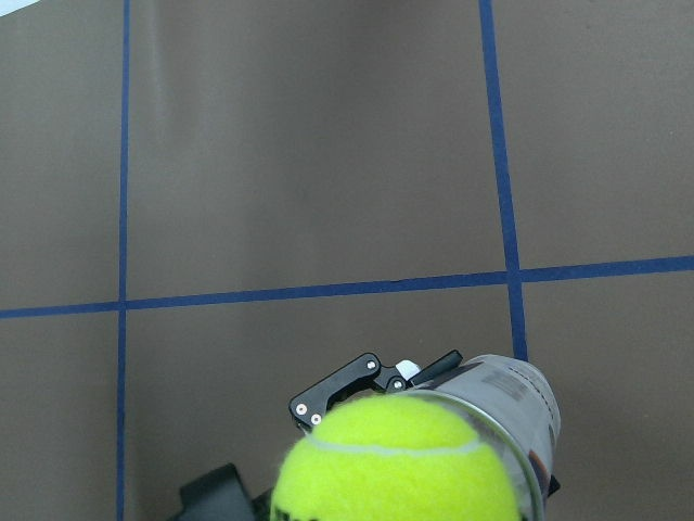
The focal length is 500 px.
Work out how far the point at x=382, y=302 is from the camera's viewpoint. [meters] About 0.424 meters
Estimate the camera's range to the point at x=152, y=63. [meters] About 0.554 meters
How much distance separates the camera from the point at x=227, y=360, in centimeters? About 47.8 centimeters
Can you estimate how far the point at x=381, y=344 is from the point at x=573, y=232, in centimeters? About 17.4 centimeters
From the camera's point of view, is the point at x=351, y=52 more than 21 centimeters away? Yes
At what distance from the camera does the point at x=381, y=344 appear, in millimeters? About 421 millimeters
